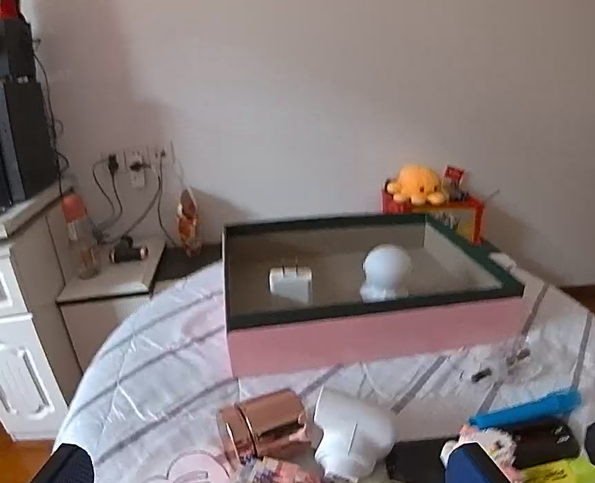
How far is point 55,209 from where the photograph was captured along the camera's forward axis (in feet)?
3.772

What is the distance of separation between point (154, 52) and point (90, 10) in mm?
289

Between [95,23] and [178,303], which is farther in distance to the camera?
[95,23]

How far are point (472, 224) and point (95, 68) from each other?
1.393m

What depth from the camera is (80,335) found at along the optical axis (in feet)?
3.792

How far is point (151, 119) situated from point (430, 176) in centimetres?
93.8

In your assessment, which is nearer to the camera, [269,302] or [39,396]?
[269,302]

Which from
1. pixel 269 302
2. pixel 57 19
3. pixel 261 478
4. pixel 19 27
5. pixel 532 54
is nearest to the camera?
pixel 261 478

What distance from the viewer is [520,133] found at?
5.107ft

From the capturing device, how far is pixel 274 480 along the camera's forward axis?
0.720ft

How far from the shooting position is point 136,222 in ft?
4.720

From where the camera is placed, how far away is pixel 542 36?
1424mm

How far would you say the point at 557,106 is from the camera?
1535mm

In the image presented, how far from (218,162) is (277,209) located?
0.265 m

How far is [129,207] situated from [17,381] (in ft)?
2.288

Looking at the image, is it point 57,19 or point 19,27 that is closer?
point 19,27

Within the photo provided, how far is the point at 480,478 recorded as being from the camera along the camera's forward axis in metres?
0.081

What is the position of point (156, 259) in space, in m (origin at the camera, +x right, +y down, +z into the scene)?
(-0.449, 0.048, 1.309)

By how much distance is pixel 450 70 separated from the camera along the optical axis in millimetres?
1438

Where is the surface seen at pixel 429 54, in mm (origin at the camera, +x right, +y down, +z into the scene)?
(483, -699, 1409)

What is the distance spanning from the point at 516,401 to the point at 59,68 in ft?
5.048

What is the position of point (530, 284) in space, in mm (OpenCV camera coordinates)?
(297, 42, 486)

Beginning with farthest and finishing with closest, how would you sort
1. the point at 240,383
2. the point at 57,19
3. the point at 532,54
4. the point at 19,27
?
the point at 532,54, the point at 57,19, the point at 19,27, the point at 240,383
